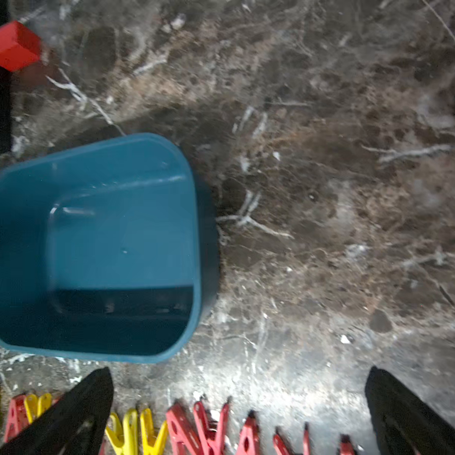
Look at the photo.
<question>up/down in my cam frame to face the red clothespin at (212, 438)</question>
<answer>down</answer>
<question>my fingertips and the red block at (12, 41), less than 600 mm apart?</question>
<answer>yes</answer>
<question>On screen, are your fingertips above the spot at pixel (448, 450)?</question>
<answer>yes</answer>
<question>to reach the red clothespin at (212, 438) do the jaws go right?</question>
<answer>no</answer>
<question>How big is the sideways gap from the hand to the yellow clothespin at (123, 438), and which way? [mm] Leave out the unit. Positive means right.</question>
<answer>-120</answer>
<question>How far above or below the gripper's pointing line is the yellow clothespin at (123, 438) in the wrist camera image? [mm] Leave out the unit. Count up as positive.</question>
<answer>-210</answer>
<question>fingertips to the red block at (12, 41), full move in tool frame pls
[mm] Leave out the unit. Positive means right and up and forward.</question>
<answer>(-277, 144, 310)</answer>
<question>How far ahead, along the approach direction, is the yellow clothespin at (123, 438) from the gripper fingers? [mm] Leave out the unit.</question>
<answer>86</answer>
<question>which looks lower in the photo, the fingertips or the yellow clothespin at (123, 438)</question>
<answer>the yellow clothespin at (123, 438)</answer>
